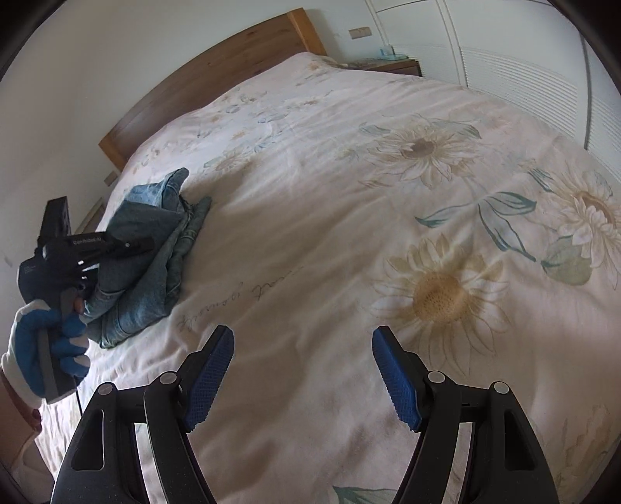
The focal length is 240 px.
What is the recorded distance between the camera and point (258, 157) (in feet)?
1.252

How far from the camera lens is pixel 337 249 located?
19.0 cm

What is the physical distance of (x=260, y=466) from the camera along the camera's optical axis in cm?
11.2

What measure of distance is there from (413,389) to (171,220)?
31.6cm

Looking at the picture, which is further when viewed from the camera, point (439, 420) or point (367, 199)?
point (367, 199)

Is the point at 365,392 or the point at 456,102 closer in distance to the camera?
the point at 365,392

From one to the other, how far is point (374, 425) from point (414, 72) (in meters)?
1.744

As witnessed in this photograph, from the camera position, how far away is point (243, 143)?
49.3cm

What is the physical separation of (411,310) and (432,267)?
34 mm

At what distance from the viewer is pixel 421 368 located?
0.077 metres

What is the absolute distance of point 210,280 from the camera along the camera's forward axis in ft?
0.763

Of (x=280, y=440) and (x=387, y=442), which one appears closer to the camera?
(x=387, y=442)

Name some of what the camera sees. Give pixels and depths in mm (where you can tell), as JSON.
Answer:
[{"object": "bedside table", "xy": [392, 64]}, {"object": "jeans", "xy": [155, 248], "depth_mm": 252}, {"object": "wooden headboard", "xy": [217, 74], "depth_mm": 1128}, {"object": "cream quilt", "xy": [388, 233], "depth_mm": 179}]

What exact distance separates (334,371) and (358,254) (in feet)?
0.291

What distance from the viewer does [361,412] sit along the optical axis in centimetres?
11.3

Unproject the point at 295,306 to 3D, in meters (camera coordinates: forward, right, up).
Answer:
(0.176, -0.008, -0.031)

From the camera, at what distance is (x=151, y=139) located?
3.776ft

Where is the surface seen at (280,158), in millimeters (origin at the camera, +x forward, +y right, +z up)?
(337, -40, 160)
